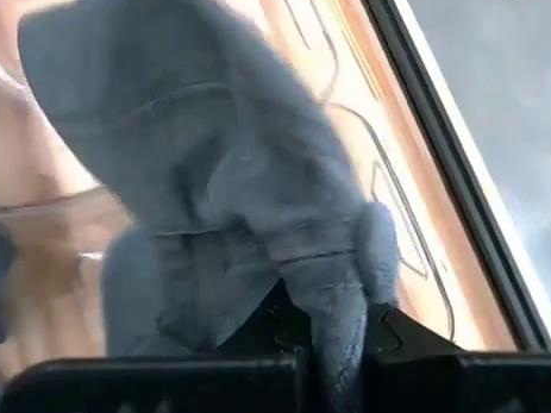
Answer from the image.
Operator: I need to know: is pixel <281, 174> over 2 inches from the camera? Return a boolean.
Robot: True
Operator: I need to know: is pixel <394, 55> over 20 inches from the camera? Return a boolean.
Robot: False
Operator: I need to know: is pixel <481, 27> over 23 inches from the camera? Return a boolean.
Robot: True
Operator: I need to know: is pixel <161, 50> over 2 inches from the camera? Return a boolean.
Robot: True
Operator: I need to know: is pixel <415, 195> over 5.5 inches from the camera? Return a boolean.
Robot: True
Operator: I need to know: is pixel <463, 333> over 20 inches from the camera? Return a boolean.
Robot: False
